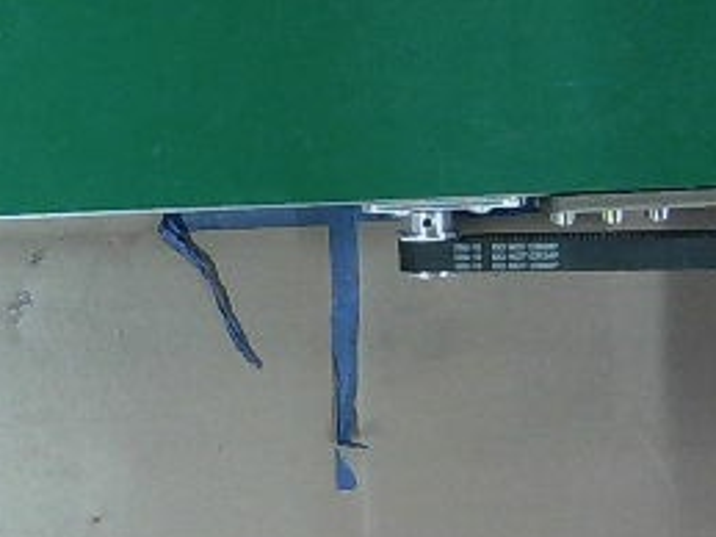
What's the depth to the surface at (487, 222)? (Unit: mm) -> The surface at (487, 222) sits about 410 mm away.
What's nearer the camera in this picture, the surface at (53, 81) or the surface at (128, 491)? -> The surface at (53, 81) is closer to the camera.
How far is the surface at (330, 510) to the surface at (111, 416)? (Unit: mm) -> Somewhere around 87 mm.
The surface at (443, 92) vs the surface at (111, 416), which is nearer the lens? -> That would be the surface at (443, 92).
